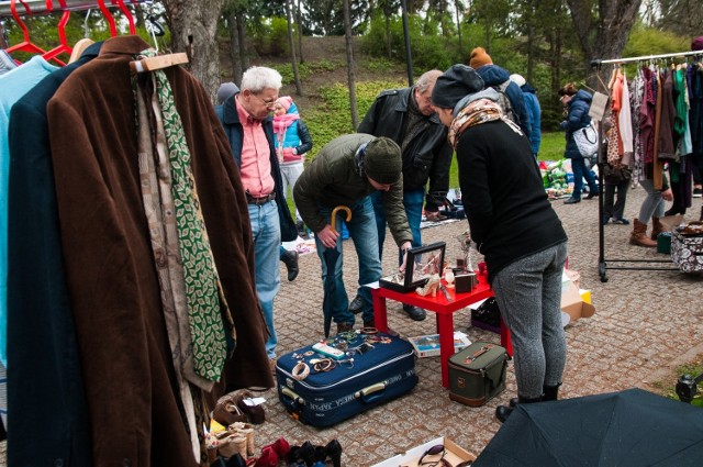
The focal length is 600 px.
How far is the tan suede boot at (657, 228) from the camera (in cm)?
695.5
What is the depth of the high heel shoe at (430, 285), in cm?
397.1
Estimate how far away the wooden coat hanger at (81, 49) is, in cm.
176.5
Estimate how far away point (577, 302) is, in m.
4.758
